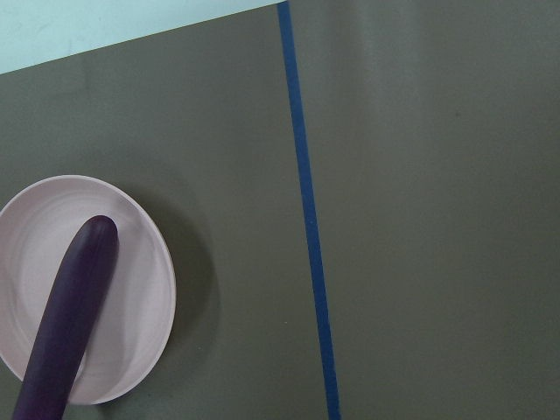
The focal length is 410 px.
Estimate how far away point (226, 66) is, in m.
0.346
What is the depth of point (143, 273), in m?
0.362
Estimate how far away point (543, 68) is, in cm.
29.1
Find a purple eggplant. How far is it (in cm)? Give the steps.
Position in the image: (84, 275)
Opposite edges: (44, 312), (91, 329)
Size in pixels = sqrt((91 - 44)**2 + (329 - 312)**2) = 50 px
Real size ~ 4.1 cm
Depth = focal length * real size / size in pixels = 410 * 4.1 / 50 = 33.6 cm
